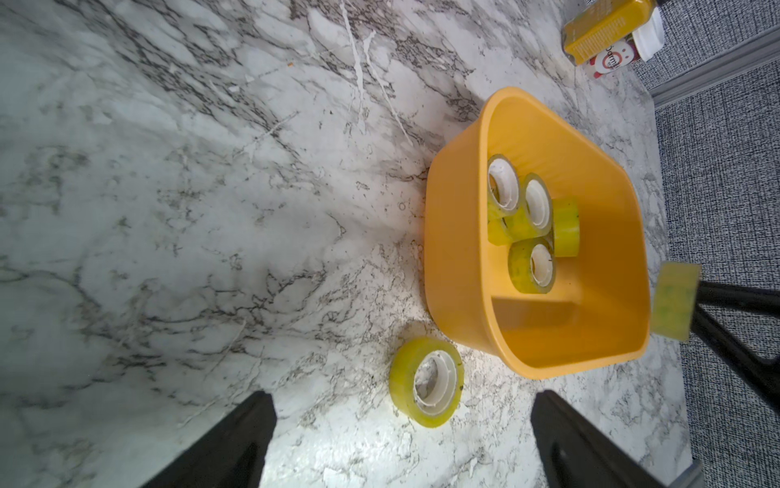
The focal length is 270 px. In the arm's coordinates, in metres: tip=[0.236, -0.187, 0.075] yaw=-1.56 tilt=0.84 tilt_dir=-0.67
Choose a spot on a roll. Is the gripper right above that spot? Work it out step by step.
Roll: at (429, 410)
Spot straight below the gripper: (330, 364)
Gap right in the picture ≈ 0.057 m
Gap up in the picture ≈ -0.030 m
Picture right, in the arm's axes = (cos(yaw), sin(yaw)) = (cos(-1.56), sin(-1.56)) = (0.011, -1.000)
Picture up, in the arm's axes = (-sin(yaw), cos(yaw)) = (1.000, 0.011)
Move = gap right × picture right + gap up × picture up = 0.057 × (0.011, -1.000) + (-0.030) × (1.000, 0.011) = (-0.029, -0.057) m
Target = tip + move = (0.236, -0.187) + (-0.029, -0.057) = (0.207, -0.244) m
Distance to move = √((-0.029)² + (-0.057)²) = 0.064 m
Lined up (within 0.02 m)? 0.064 ≥ 0.02, so no
